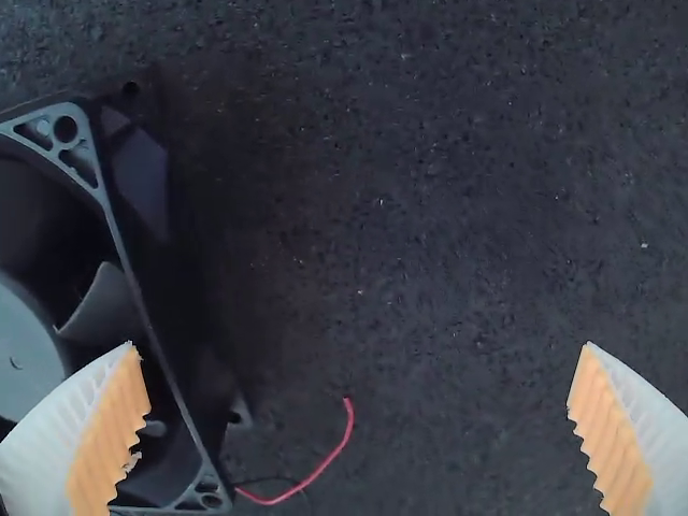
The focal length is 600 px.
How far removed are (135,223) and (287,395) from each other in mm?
65

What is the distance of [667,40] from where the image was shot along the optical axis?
0.327 feet

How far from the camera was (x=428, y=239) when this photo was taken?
123 mm

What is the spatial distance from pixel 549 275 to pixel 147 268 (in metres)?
0.08

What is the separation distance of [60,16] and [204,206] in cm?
5.6

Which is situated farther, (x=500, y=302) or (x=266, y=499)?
(x=266, y=499)

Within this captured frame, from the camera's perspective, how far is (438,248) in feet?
0.41

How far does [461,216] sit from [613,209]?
3.5 cm

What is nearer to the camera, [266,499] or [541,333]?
[541,333]

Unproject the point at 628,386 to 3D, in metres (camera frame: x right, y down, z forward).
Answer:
(0.056, 0.023, 0.106)

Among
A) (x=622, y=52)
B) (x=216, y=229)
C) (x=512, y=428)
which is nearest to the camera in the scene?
(x=622, y=52)

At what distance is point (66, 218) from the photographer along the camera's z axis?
0.321ft

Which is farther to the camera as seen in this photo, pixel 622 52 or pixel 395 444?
pixel 395 444

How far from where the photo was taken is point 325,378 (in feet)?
0.46

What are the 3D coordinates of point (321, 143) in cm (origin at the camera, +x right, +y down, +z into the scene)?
(-0.6, -2.5, 11.5)

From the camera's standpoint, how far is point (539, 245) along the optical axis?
123mm

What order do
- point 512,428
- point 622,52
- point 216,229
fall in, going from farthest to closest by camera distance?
point 512,428
point 216,229
point 622,52

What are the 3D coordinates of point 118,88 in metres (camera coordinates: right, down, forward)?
(-0.049, -0.038, 0.109)

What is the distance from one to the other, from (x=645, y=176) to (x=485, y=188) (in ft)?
0.12

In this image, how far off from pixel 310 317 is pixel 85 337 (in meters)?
0.05

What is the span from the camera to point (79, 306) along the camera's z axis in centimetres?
10.1

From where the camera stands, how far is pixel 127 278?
3.58 inches

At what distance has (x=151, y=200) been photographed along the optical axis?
0.340 ft
